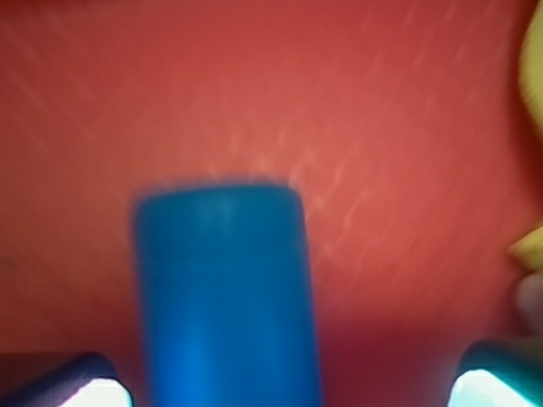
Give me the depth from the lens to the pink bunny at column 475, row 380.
no pink bunny in view
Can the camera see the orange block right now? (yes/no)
no
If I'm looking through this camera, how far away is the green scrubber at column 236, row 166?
not visible
